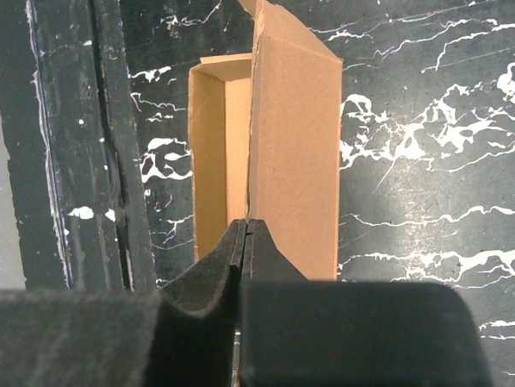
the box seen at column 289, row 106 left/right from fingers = 2 cm right.
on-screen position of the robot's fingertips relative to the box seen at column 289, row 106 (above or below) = Below.
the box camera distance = 20 cm.
